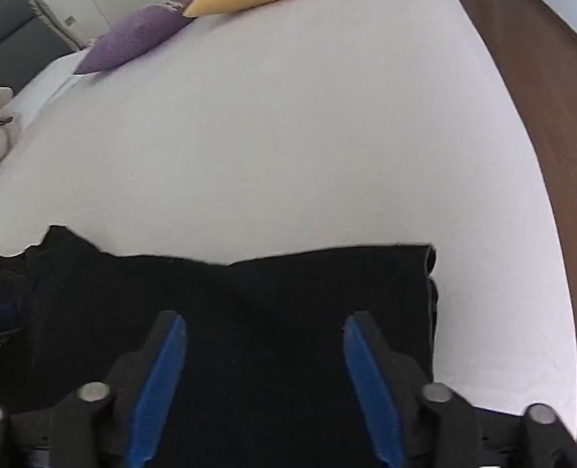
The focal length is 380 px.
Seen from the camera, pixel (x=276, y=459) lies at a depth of 17.6 centimeters.
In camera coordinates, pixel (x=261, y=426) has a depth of 19.1 centimeters.
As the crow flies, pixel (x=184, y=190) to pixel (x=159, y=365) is 33.6 centimeters.
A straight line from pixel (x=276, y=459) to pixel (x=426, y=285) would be 12.2 centimeters long.
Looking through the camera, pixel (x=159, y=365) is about 8.8 centimeters away.
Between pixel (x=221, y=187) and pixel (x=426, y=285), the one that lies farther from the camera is pixel (x=221, y=187).
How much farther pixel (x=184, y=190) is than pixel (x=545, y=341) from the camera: 22.4 centimeters.
